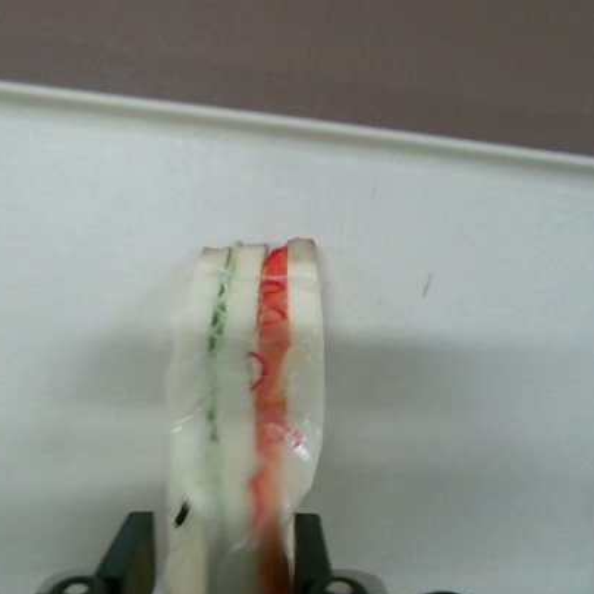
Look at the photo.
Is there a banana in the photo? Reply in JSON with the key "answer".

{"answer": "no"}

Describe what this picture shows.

A layered sandwich with green and red-orange fillings, seemingly in clear wrap, sits between two dark gripper fingers above a pale surface with a raised edge.

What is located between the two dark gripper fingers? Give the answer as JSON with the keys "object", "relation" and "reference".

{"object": "sandwich", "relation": "between", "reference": "gripper fingers"}

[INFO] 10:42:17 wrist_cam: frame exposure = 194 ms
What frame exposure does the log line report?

The log line reports a frame exposure of 194 ms.

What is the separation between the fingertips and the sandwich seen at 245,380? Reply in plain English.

I estimate 1.9 in.

